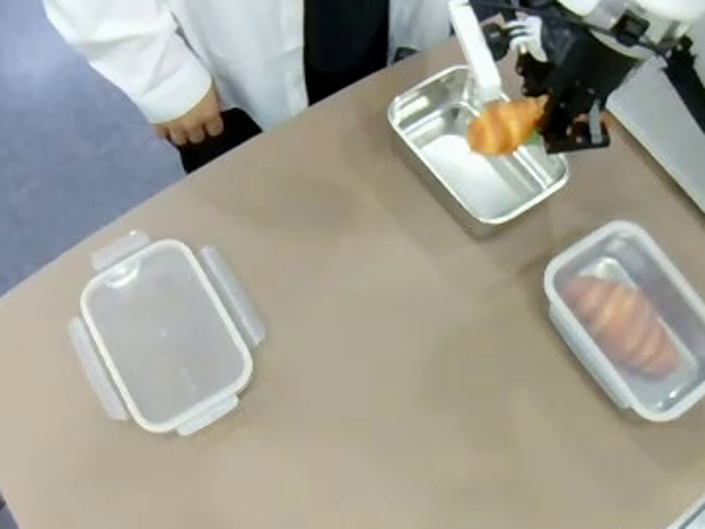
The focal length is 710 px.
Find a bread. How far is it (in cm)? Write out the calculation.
Position in the image: (619, 316)
Edges: (587, 277), (665, 375)
Size in the image = √((665 − 587)² + (375 − 277)²) = 125 px
True size ≈ 13.0 cm
Distance from the camera = focal length × true size ÷ size in the image = 710 × 13.0 ÷ 125 = 73.8 cm
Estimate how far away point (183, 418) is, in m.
0.651
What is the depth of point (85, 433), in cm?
65.1
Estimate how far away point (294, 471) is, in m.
0.655
